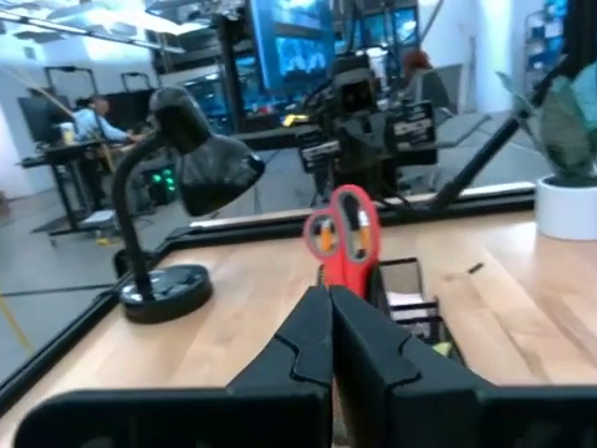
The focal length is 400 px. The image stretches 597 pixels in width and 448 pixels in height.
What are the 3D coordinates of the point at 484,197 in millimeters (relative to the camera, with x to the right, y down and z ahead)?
(331, -48, 725)

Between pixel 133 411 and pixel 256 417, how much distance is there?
0.011 metres

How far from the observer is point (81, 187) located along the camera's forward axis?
13.160ft

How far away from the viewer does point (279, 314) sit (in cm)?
48.0

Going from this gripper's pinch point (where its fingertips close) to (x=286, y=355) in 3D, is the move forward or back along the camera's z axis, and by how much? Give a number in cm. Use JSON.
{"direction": "back", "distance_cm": 4.3}

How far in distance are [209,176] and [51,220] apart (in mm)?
4937

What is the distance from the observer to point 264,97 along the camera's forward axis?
127.7 centimetres

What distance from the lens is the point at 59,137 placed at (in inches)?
149.98

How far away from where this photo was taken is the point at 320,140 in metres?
0.547

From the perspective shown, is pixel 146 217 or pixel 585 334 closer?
pixel 585 334

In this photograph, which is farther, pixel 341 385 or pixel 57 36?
pixel 57 36

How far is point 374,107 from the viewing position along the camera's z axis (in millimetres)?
529

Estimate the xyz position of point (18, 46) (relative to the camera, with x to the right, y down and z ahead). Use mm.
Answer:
(-3379, -2135, 4730)

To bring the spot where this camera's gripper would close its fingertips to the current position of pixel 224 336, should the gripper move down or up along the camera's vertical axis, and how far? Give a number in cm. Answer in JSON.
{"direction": "down", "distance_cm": 10.7}

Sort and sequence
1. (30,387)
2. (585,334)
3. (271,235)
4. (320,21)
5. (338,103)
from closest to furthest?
(585,334)
(30,387)
(338,103)
(271,235)
(320,21)

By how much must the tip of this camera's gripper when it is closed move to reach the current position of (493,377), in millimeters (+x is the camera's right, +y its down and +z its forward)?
(151, 105, 219)

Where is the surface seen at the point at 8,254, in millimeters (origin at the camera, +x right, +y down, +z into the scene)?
(-2947, 308, 3967)

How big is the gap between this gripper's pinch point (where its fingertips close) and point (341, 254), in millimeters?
213

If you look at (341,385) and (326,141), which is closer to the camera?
(341,385)

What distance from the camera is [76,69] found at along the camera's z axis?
16.401ft

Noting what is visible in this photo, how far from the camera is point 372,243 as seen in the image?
31.5 cm

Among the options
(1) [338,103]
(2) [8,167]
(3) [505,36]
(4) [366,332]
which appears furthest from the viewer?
(2) [8,167]

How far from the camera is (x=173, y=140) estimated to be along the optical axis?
0.477 meters

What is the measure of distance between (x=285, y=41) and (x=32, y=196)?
4.951 metres

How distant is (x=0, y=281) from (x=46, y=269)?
1.156 feet

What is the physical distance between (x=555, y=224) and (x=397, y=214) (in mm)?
238

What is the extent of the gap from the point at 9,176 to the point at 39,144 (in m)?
1.536
